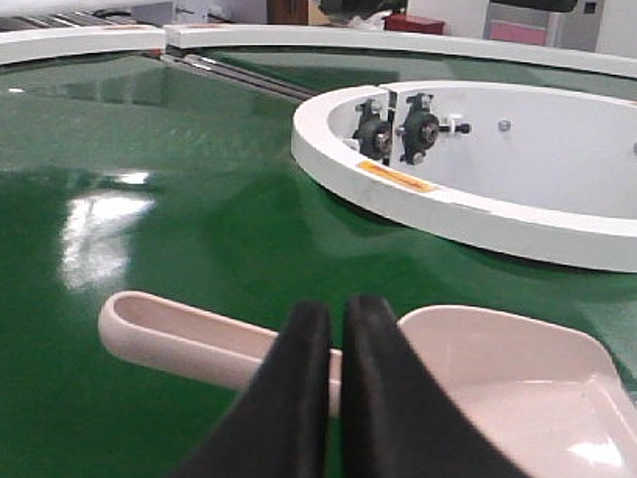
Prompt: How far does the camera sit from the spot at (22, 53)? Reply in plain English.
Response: The z-distance from the camera to the spot at (22, 53) is 114.3 cm.

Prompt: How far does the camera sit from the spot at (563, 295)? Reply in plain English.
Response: The z-distance from the camera to the spot at (563, 295) is 58.4 cm.

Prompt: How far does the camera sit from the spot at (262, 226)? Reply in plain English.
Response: The z-distance from the camera to the spot at (262, 226) is 65.6 cm.

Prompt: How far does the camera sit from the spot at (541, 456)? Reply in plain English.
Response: The z-distance from the camera to the spot at (541, 456) is 40.2 cm.

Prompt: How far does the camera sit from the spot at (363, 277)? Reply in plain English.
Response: The z-distance from the camera to the spot at (363, 277) is 58.3 cm.

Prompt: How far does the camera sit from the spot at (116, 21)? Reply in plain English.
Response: The z-distance from the camera to the spot at (116, 21) is 175.1 cm.

